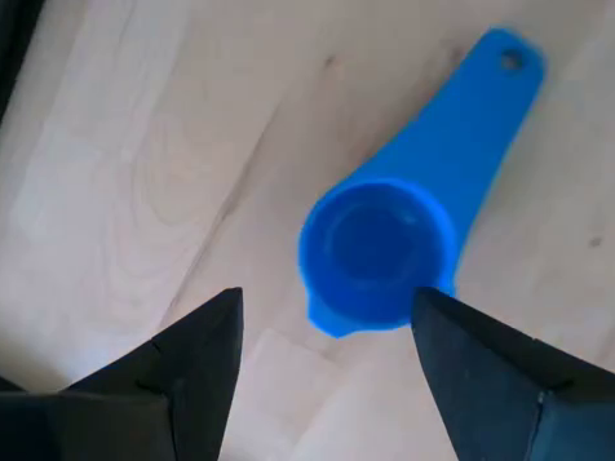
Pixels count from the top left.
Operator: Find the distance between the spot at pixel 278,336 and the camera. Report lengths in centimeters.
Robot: 20.8
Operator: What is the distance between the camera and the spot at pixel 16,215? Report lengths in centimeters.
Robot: 21.0
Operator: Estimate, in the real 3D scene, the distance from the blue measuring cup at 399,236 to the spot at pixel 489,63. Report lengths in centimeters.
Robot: 7.4
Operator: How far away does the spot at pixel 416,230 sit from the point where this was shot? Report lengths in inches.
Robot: 6.6
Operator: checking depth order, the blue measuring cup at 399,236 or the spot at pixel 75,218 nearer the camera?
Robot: blue measuring cup at 399,236
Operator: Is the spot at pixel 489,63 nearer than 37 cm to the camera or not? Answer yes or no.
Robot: Yes
